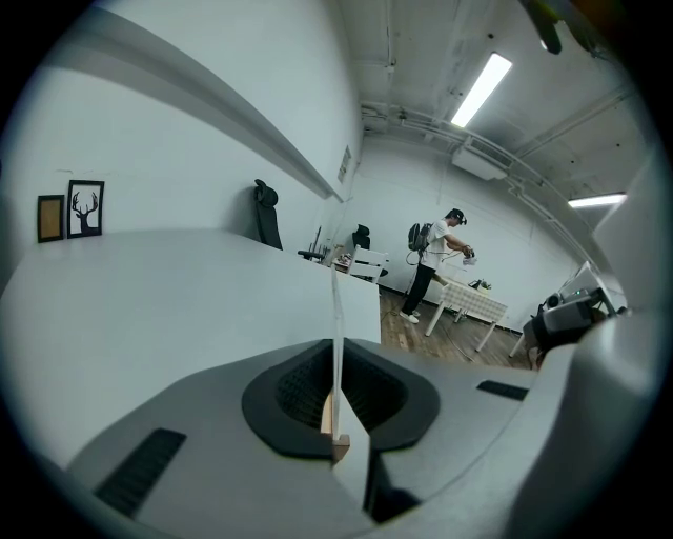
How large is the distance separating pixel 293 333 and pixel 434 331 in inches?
88.80

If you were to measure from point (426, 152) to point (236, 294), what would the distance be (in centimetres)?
336.1

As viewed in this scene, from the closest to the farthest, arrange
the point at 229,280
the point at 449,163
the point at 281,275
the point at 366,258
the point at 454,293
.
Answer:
the point at 229,280
the point at 281,275
the point at 366,258
the point at 454,293
the point at 449,163

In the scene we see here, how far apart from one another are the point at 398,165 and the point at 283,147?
222.2 centimetres

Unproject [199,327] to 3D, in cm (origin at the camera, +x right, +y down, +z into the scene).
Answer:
(-21.3, 9.7, 19.6)

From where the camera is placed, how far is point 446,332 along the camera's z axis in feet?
6.20

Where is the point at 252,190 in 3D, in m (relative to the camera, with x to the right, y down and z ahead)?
(-0.571, -0.534, 0.977)

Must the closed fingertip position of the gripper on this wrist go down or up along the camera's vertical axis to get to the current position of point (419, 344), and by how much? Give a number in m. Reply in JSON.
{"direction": "down", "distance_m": 0.797}

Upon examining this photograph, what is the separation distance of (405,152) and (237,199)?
2.84 meters

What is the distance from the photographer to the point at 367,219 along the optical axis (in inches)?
107.65

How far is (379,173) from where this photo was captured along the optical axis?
2523 millimetres

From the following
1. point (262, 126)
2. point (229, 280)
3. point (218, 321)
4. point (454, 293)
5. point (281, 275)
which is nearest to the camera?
point (218, 321)

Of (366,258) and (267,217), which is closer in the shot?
(267,217)

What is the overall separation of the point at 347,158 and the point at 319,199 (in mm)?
812

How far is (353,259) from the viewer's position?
120.5cm

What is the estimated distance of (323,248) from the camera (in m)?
2.54

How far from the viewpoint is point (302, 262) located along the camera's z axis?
74.0 centimetres

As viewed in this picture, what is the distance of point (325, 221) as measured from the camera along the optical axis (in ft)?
7.93

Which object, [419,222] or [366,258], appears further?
[419,222]

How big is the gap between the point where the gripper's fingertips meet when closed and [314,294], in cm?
35.7

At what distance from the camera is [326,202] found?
88.56 inches

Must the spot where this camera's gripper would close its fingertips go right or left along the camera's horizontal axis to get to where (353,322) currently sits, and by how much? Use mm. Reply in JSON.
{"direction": "right", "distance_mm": 37}

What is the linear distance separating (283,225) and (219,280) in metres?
1.23

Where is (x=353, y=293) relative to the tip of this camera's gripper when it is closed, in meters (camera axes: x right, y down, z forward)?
(0.059, 0.040, 0.439)

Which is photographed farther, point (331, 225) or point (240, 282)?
point (331, 225)

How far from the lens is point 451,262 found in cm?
250.1

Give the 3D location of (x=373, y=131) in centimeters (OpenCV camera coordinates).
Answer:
(68.5, -237.9, 225.2)
